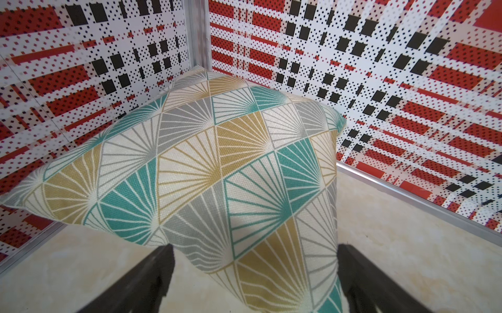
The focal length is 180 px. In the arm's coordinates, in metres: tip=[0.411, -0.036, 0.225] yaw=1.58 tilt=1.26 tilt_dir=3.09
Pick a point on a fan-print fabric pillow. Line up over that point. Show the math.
Fan-print fabric pillow: pixel (217, 162)
Spot straight below the gripper: (235, 293)
Offset right in the image ≈ -0.033 m
Offset up in the image ≈ 0.101 m
Image right, in the arm's axes = (cos(yaw), sin(yaw)) = (cos(1.58), sin(1.58)) = (-0.009, 1.000)
Image up, in the arm's axes = (-sin(yaw), cos(yaw)) = (-1.000, -0.009)
Move = offset right × image right + offset up × image up = -0.033 × (-0.009, 1.000) + 0.101 × (-1.000, -0.009) = (-0.101, -0.034) m
Target = tip + move = (0.411, -0.036) + (-0.101, -0.034) = (0.310, -0.070) m
Distance to move = √((-0.101)² + (-0.034)²) = 0.107 m
Lined up already (within 0.02 m)? 0.107 ≥ 0.02, so no
